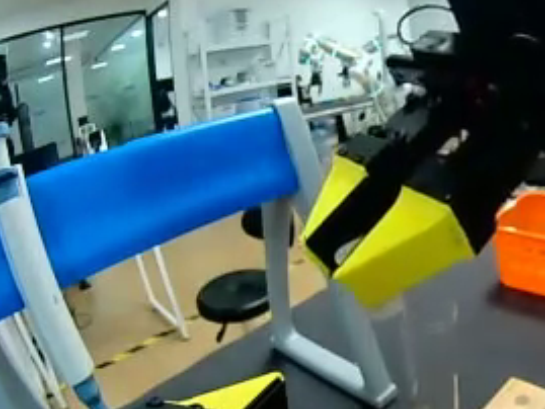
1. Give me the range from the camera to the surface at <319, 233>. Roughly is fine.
Approximately 0.15 meters.
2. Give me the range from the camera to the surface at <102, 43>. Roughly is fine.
Approximately 5.31 meters.
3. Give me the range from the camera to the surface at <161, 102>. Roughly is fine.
Approximately 5.78 meters.
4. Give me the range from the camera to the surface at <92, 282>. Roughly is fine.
Approximately 2.86 meters.
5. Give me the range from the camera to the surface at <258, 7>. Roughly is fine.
Approximately 4.93 meters.
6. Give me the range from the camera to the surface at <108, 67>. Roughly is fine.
Approximately 5.43 meters.
